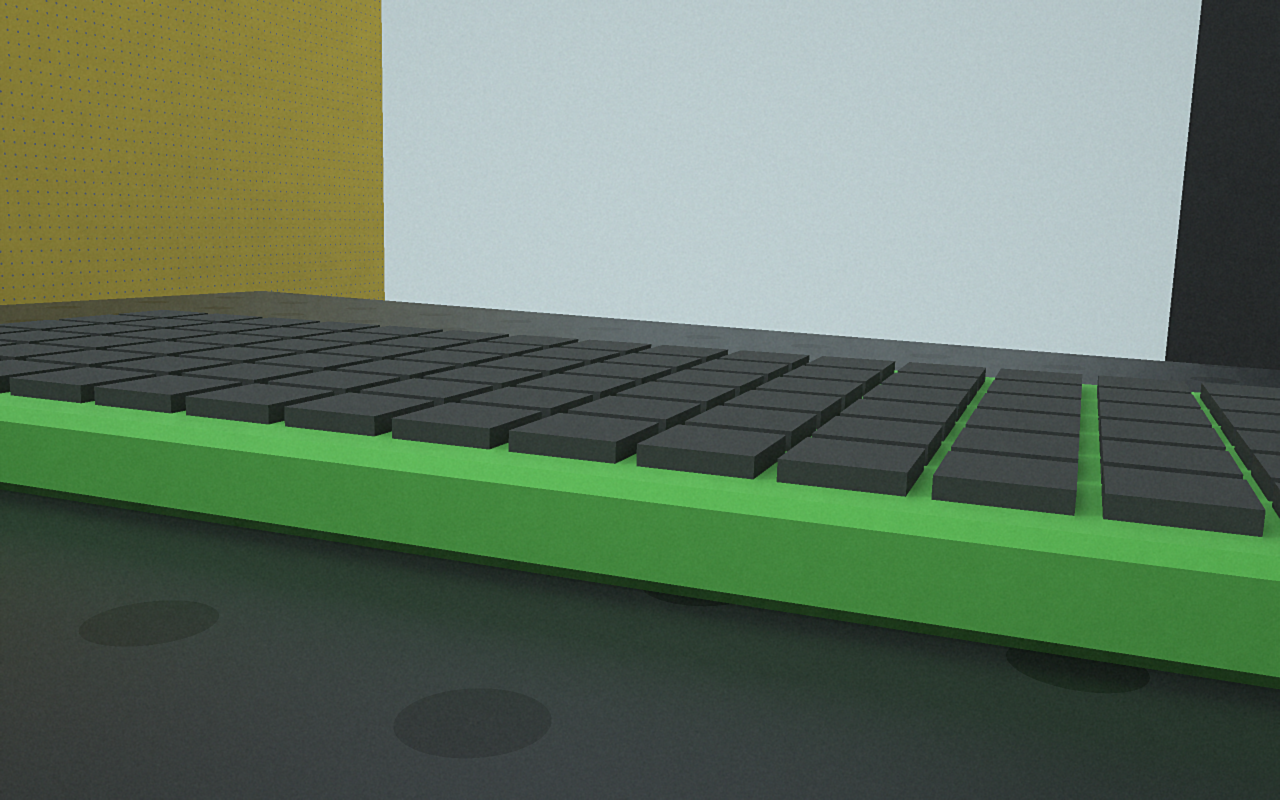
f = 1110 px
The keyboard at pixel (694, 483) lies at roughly 5.4 inches from the camera.
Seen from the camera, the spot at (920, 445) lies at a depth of 6.0 inches.
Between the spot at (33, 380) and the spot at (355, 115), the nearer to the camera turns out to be the spot at (33, 380).
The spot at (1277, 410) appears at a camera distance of 7.4 inches.
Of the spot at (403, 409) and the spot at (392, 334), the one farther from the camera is the spot at (392, 334).
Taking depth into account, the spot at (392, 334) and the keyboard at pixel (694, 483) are 5.9 inches apart.
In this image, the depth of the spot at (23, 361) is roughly 8.2 inches.
